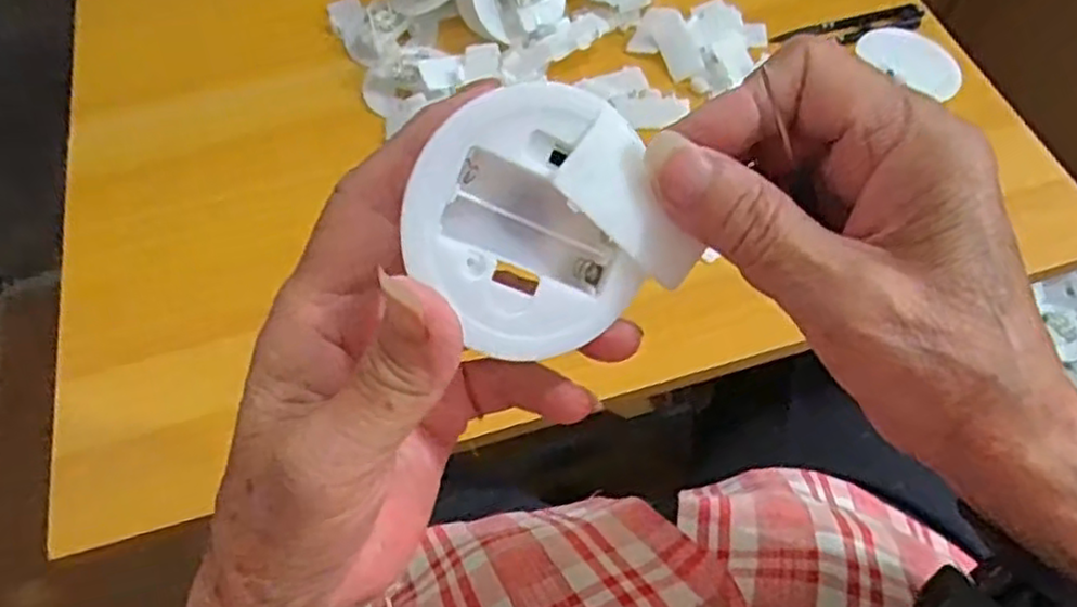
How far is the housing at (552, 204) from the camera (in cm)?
20.1
